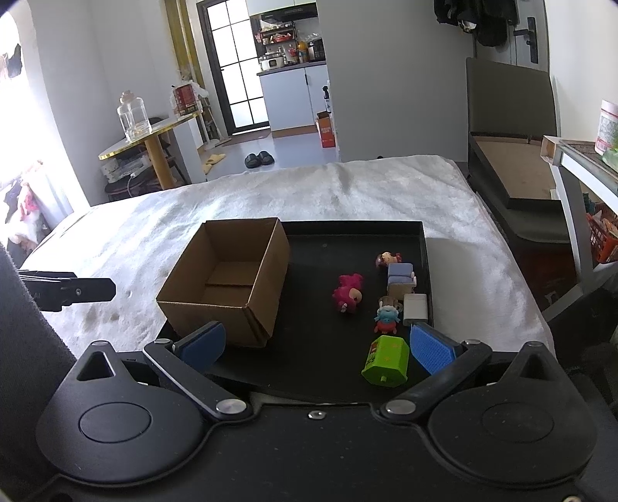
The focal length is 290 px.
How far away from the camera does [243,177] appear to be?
932 mm

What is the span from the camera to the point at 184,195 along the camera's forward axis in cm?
91.5

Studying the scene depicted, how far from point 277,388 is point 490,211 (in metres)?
0.645

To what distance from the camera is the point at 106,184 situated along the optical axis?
151.3cm

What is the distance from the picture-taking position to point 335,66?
4.586 ft

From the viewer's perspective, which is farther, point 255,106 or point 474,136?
point 255,106

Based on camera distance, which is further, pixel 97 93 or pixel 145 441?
pixel 97 93

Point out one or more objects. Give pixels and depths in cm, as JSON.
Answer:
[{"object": "white fuzzy blanket", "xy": [348, 189], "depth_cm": 72.9}, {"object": "blue-grey block toy", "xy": [401, 279], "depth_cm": 39.7}, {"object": "empty cardboard box", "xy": [228, 282], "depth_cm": 49.0}, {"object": "green box", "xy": [386, 360], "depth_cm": 30.0}, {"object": "cardboard panel", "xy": [514, 170], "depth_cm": 63.4}, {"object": "black tray", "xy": [321, 348], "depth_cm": 37.3}]

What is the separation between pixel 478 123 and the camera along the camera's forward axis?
0.747m

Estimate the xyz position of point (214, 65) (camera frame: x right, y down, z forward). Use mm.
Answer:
(-1223, -2221, 2738)

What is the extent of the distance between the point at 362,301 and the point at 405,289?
0.069m

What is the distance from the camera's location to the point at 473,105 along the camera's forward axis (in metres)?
0.727

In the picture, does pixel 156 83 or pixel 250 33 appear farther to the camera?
pixel 250 33

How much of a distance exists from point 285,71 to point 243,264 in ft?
8.541

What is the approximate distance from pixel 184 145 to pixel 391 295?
77.14 inches

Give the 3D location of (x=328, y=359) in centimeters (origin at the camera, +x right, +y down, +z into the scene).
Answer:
(1.6, 14.0, 35.7)

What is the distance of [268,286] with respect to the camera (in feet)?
1.300

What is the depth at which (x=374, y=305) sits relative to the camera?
1.364ft
